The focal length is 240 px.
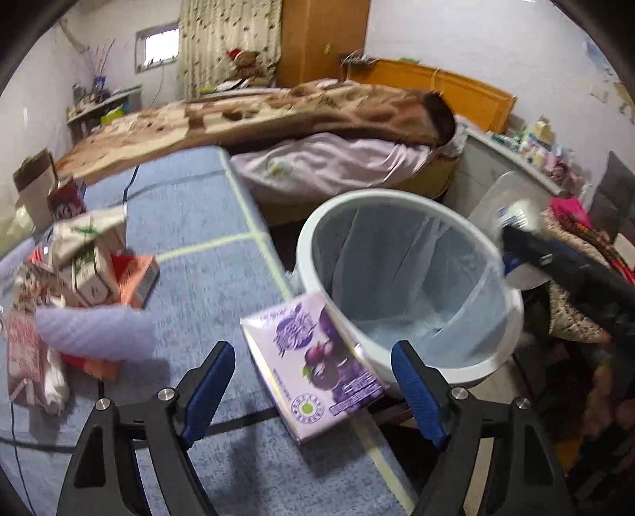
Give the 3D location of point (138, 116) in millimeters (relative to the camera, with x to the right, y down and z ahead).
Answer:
(-979, -900, 853)

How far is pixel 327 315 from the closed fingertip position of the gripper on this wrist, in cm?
1.7

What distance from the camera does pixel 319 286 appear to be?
179 millimetres

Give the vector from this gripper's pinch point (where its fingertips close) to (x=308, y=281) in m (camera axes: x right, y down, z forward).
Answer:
(-0.005, -0.033, 0.051)

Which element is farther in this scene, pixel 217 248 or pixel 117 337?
pixel 217 248

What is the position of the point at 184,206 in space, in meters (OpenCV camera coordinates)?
(-0.149, -0.082, 0.243)

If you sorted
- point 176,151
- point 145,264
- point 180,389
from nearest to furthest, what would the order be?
point 180,389
point 145,264
point 176,151

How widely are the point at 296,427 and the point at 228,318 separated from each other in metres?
0.094

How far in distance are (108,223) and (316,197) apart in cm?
48.9

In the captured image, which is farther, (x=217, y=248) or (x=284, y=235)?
(x=284, y=235)

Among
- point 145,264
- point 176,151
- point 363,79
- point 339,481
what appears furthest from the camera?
point 363,79

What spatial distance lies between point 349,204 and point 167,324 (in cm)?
22.1

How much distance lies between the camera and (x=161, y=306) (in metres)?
0.161

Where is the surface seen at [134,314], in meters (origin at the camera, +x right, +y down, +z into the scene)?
(-0.100, 0.020, 0.107)

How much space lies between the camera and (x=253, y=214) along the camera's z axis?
24.7cm

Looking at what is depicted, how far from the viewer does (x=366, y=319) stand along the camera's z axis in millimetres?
367

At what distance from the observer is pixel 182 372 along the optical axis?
0.433 ft

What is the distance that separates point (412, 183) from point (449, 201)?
21.0cm

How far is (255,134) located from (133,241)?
420mm

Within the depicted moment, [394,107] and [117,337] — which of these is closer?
[117,337]

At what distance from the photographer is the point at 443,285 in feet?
1.038

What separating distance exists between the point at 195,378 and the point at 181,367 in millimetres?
73

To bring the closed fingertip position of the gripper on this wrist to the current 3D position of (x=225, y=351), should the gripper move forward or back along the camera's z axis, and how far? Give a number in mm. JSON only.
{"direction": "back", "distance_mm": 32}

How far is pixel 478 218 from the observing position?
145mm

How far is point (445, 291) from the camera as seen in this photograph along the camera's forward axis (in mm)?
315

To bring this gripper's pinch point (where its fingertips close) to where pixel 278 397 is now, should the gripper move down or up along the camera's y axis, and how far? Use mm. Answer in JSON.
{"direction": "down", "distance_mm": 20}

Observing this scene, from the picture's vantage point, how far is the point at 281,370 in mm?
109
